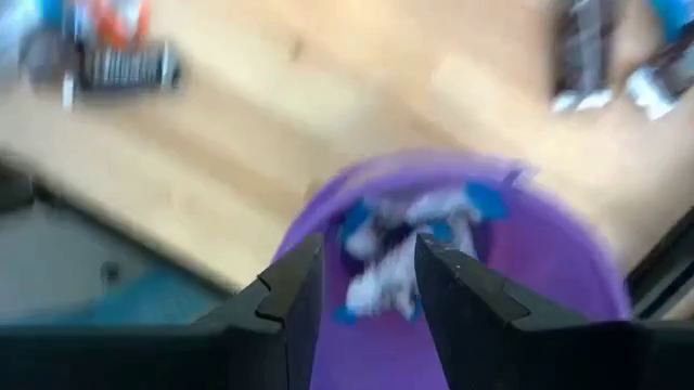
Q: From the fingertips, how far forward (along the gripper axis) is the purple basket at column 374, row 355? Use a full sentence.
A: The along-axis distance from the fingertips to the purple basket works out to 57 mm.
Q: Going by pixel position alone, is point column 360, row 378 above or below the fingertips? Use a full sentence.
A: Point column 360, row 378 appears below the fingertips in the image.
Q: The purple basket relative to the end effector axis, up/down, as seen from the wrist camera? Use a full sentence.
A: In the wrist camera image, the vertical offset of the purple basket from the gripper's pointing line is 100 mm down.
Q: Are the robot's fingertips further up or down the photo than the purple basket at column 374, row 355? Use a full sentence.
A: The robot's fingertips are further up in the photo.
